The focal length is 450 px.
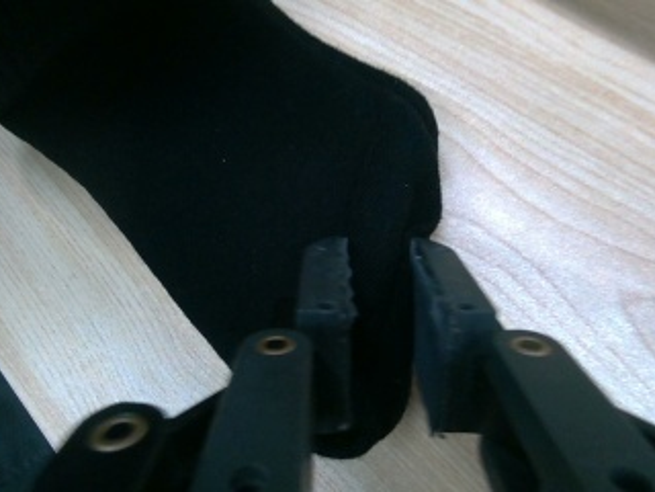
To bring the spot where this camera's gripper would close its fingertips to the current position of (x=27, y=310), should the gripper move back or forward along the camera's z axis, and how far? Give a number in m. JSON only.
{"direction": "forward", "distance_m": 0.031}

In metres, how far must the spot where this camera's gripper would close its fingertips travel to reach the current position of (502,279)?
0.033

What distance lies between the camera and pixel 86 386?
13.2cm

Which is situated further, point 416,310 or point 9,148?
point 9,148

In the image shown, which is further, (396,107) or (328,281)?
(396,107)

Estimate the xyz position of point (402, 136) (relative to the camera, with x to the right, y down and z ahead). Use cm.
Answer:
(1.7, -2.5, 10.1)

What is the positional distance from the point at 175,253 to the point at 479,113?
0.300 ft

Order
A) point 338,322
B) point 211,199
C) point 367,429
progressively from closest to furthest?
point 338,322, point 367,429, point 211,199

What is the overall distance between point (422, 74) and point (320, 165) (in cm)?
4.8

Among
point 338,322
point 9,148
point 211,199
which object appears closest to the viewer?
point 338,322

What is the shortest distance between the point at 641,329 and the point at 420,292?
0.061 m

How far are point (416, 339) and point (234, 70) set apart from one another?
0.289ft

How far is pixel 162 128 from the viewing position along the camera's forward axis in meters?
0.126

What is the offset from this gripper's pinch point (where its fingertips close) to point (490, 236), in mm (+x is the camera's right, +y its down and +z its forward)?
(31, -9, 3)

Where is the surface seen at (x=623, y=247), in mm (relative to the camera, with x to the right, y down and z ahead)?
(73, 0, 107)

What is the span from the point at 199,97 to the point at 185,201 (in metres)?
0.031

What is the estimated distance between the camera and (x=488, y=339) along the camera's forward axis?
6.8cm

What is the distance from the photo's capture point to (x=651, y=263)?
0.105 meters

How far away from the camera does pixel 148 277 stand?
0.135 m

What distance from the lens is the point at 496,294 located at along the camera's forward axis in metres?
0.112

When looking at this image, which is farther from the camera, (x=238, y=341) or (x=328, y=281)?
(x=238, y=341)

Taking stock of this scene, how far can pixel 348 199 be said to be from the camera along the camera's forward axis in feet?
0.334

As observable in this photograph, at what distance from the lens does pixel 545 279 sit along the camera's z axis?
11.0 cm

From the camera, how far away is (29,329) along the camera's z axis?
141mm

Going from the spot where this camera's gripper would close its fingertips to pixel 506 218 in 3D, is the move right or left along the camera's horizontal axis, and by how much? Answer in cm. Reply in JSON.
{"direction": "right", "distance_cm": 3.6}

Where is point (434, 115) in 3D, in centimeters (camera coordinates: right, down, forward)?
(3.1, -3.7, 12.6)

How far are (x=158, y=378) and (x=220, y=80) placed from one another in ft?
0.281
